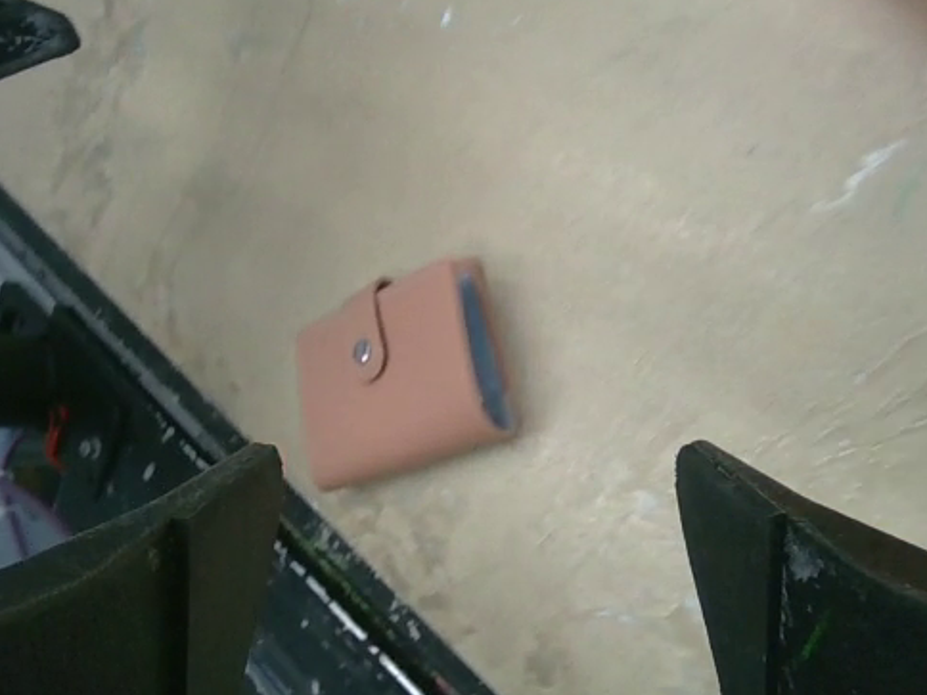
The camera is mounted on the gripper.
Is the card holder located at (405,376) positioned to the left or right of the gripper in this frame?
Left
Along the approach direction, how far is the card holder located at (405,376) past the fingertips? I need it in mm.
105 mm
